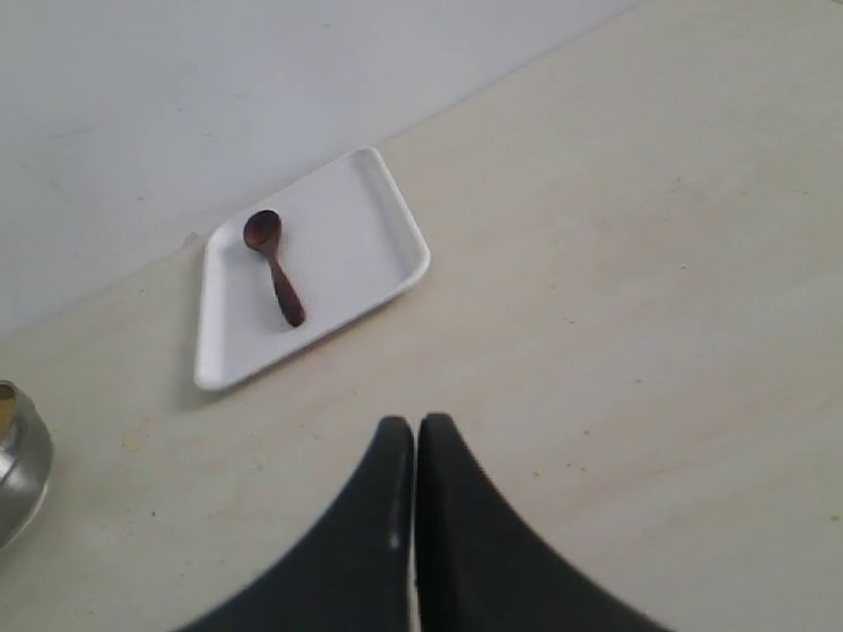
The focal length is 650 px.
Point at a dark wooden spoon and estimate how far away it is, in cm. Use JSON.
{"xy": [261, 231], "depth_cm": 60.5}
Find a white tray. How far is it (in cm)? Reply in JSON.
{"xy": [356, 250], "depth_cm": 53.2}
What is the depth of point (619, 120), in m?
0.504
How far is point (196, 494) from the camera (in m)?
0.403
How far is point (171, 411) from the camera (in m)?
0.482
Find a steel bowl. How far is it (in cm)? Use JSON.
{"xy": [24, 437], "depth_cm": 44.1}
